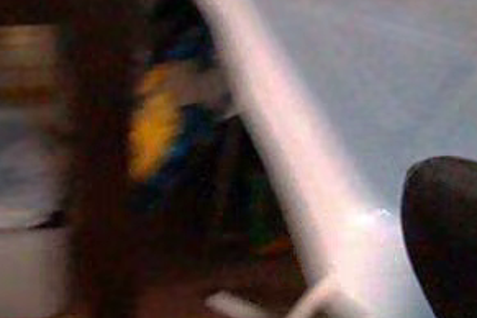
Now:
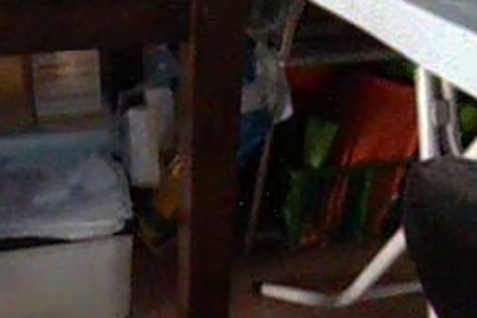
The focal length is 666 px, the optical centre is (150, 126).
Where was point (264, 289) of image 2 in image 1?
[215, 297]
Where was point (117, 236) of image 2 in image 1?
[45, 228]
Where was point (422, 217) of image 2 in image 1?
on the gripper
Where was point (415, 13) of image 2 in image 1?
[246, 19]
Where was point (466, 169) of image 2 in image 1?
on the gripper
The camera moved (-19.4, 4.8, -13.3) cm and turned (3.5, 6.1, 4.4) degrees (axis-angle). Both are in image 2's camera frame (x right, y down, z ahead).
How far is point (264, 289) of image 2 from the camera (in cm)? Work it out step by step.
Match in image 1: (215, 297)
Lens distortion: small
Corrected for the turn = (215, 297) rotated by (-3.5, -6.1, -4.4) degrees = (159, 337)
Shift in x = 159 − 264 = -105 px
Pixels from centre = 159 − 150 = 9 px
Depth = (focal length × move right − pixels from centre × move ahead) ÷ shift = (666 × (-19.4) − 9 × (-13.3)) ÷ (-105) = (-12920.4 − (-119.7)) ÷ (-105) = -12800.7 ÷ (-105) = 121.9 cm
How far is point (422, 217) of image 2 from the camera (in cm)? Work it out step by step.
Match in image 1: it moves with the camera, so can't triangulate
Depth ≈ 9.7 cm
